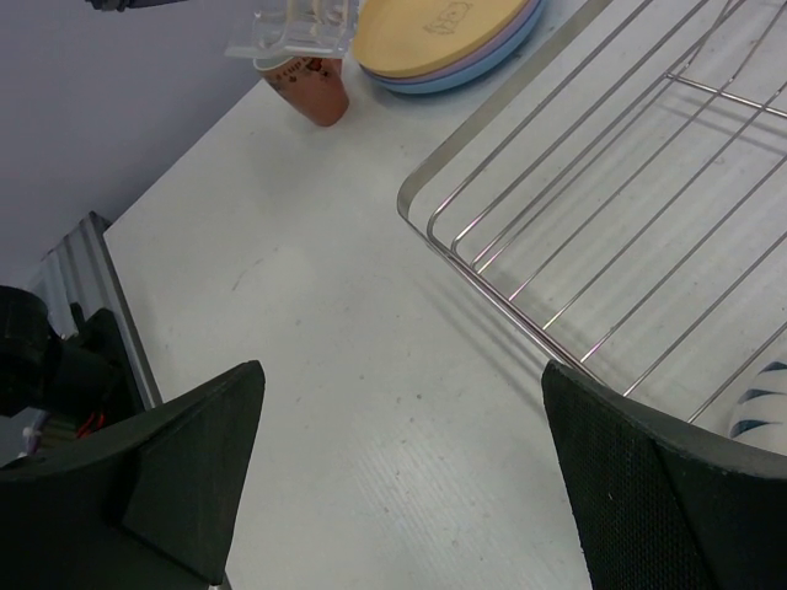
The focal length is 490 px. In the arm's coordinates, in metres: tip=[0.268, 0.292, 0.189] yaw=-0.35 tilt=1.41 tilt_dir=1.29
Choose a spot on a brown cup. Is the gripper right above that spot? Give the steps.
Brown cup: at (308, 82)
Where the gripper would land: (523, 464)
Error right in the image ≈ -0.147 m
Error up in the image ≈ 0.351 m
Image right, in the arm's axes = (cos(yaw), sin(yaw)) = (cos(-0.35), sin(-0.35)) = (0.939, -0.343)
Image up, in the arm's axes = (-sin(yaw), cos(yaw)) = (0.343, 0.939)
Move = error right · image right + error up · image up = -0.147 · (0.939, -0.343) + 0.351 · (0.343, 0.939) = (-0.018, 0.380) m
New position = tip + move = (0.268, 0.292) + (-0.018, 0.380) = (0.250, 0.672) m
Distance to move = √((-0.018)² + 0.380²) = 0.380 m
Lined up (within 0.02 m)? 0.380 ≥ 0.02, so no
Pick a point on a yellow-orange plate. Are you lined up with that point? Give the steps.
Yellow-orange plate: at (408, 37)
Where the gripper would land: (523, 464)
Error right in the image ≈ -0.056 m
Error up in the image ≈ 0.412 m
Image right, in the arm's axes = (cos(yaw), sin(yaw)) = (cos(-0.35), sin(-0.35)) = (0.939, -0.343)
Image up, in the arm's axes = (-sin(yaw), cos(yaw)) = (0.343, 0.939)
Move = error right · image right + error up · image up = -0.056 · (0.939, -0.343) + 0.412 · (0.343, 0.939) = (0.089, 0.406) m
New position = tip + move = (0.268, 0.292) + (0.089, 0.406) = (0.357, 0.698) m
Distance to move = √(0.089² + 0.406²) = 0.416 m
Lined up (within 0.02 m)? 0.416 ≥ 0.02, so no
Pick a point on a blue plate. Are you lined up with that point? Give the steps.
Blue plate: at (482, 66)
Where the gripper would land: (523, 464)
Error right in the image ≈ 0.012 m (measured in the arm's xy plane; from this camera angle, the point appears left of the landing spot)
Error up in the image ≈ 0.329 m
Image right, in the arm's axes = (cos(yaw), sin(yaw)) = (cos(-0.35), sin(-0.35)) = (0.939, -0.343)
Image up, in the arm's axes = (-sin(yaw), cos(yaw)) = (0.343, 0.939)
Move = error right · image right + error up · image up = 0.012 · (0.939, -0.343) + 0.329 · (0.343, 0.939) = (0.124, 0.305) m
New position = tip + move = (0.268, 0.292) + (0.124, 0.305) = (0.392, 0.597) m
Distance to move = √(0.124² + 0.305²) = 0.329 m
Lined up (within 0.02 m)? 0.329 ≥ 0.02, so no
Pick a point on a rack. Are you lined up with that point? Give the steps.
Rack: at (616, 215)
Where the gripper would land: (523, 464)
Error right in the image ≈ 0.084 m
Error up in the image ≈ 0.156 m
Image right, in the arm's axes = (cos(yaw), sin(yaw)) = (cos(-0.35), sin(-0.35)) = (0.939, -0.343)
Image up, in the arm's axes = (-sin(yaw), cos(yaw)) = (0.343, 0.939)
Move = error right · image right + error up · image up = 0.084 · (0.939, -0.343) + 0.156 · (0.343, 0.939) = (0.132, 0.118) m
New position = tip + move = (0.268, 0.292) + (0.132, 0.118) = (0.400, 0.410) m
Distance to move = √(0.132² + 0.118²) = 0.177 m
Lined up (within 0.02 m)? 0.177 ≥ 0.02, so no
